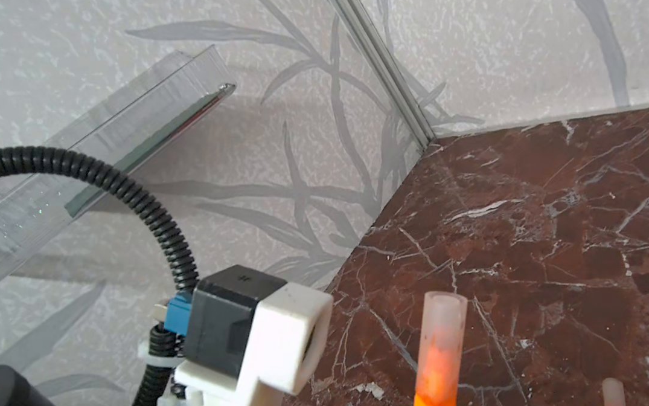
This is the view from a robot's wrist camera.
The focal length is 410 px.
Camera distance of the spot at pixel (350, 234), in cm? about 80.1 cm
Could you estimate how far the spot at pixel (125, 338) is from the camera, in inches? about 24.2 in
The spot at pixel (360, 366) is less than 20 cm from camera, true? no
